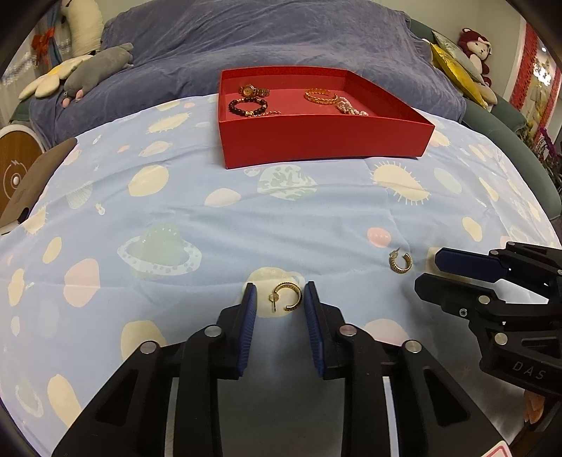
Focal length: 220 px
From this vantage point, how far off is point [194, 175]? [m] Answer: Depth: 0.184 m.
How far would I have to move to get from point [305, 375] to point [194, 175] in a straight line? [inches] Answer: Around 7.1 in, point to point.
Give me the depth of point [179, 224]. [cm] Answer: That's 15.1 cm.
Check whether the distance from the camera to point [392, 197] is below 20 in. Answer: Yes.
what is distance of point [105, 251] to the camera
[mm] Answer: It's 132 mm away.
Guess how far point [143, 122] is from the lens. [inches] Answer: 10.1 in from the camera.
